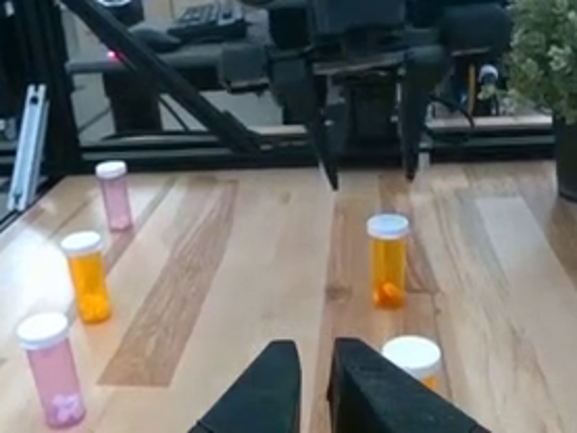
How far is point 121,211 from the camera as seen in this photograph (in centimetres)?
62.9

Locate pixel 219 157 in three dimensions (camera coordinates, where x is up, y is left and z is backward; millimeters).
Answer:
(67, 80, -775)

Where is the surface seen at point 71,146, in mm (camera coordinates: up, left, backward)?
(81, 255, -785)

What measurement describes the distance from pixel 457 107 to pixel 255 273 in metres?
0.395

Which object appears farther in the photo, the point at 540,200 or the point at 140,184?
the point at 140,184

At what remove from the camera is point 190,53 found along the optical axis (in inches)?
45.68

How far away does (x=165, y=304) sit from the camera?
0.494 m

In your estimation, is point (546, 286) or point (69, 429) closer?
point (69, 429)

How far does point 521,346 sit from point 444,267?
0.380 ft

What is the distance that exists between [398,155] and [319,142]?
1.024 ft

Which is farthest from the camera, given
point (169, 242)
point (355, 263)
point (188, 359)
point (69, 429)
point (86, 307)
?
point (169, 242)

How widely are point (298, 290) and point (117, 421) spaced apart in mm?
179

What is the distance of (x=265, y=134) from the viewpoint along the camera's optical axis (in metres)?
0.824

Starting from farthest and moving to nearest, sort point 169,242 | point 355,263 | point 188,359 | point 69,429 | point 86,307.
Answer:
1. point 169,242
2. point 355,263
3. point 86,307
4. point 188,359
5. point 69,429

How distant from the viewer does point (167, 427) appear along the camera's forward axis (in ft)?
1.201

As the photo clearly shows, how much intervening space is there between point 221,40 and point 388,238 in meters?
0.861

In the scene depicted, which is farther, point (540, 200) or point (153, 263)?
point (540, 200)

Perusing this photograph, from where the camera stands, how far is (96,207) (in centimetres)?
69.3

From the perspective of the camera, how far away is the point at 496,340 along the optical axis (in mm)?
429

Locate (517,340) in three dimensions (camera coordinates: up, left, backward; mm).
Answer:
(-79, -144, -428)

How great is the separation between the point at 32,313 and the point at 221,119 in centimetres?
35.2

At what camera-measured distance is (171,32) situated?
4.023 feet

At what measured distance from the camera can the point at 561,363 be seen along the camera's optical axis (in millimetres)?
403
